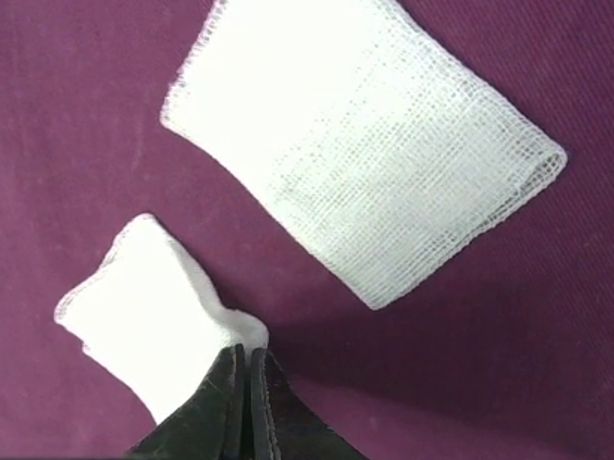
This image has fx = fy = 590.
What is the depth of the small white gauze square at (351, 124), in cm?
11.5
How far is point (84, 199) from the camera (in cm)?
15.9
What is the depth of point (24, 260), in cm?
18.4
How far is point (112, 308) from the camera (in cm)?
16.5
